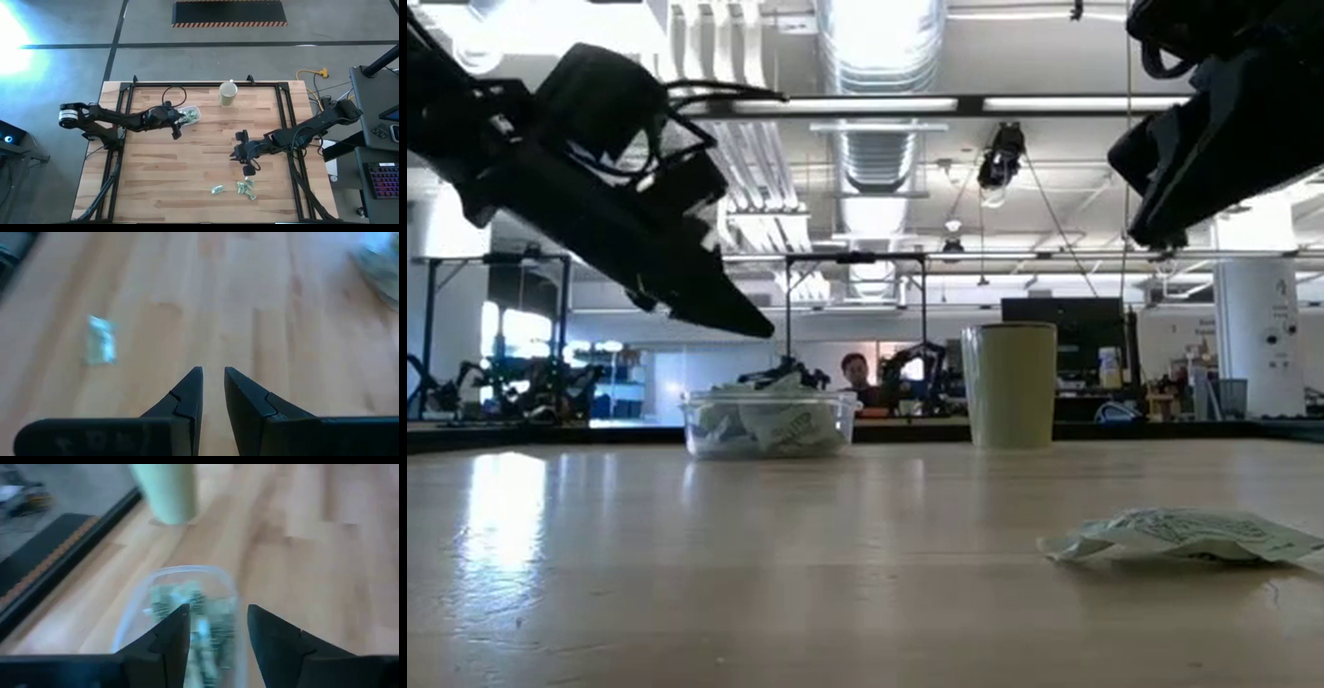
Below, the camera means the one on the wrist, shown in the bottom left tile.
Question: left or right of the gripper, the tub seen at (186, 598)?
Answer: That's left.

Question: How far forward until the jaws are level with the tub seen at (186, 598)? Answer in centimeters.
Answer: The tub seen at (186, 598): 5.5 centimeters.

